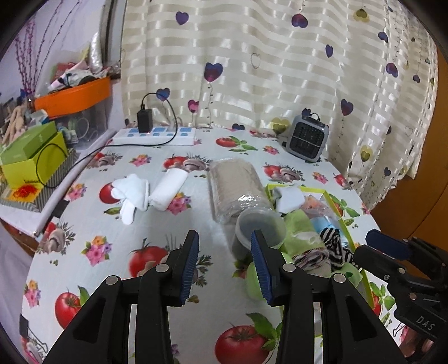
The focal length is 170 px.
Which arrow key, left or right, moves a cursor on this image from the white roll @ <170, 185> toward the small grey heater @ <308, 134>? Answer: Right.
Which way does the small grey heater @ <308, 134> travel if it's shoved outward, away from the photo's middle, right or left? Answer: Right.
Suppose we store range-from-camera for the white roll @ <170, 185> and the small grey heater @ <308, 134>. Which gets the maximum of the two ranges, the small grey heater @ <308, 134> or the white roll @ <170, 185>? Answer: The small grey heater.
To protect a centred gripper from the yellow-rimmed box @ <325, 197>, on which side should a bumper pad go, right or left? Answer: Right.
